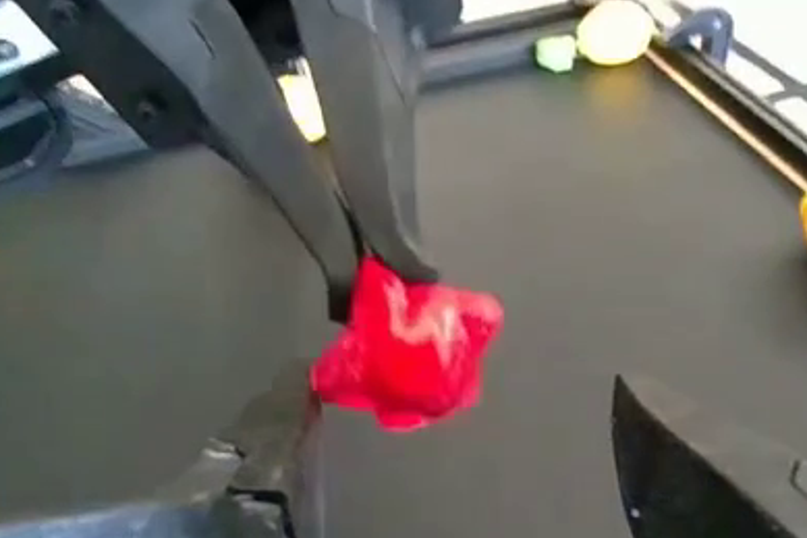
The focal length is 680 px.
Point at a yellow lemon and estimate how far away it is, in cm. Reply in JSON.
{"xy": [615, 30], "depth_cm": 62.1}
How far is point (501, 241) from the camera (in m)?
0.48
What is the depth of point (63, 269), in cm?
49.7
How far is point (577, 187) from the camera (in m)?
0.52
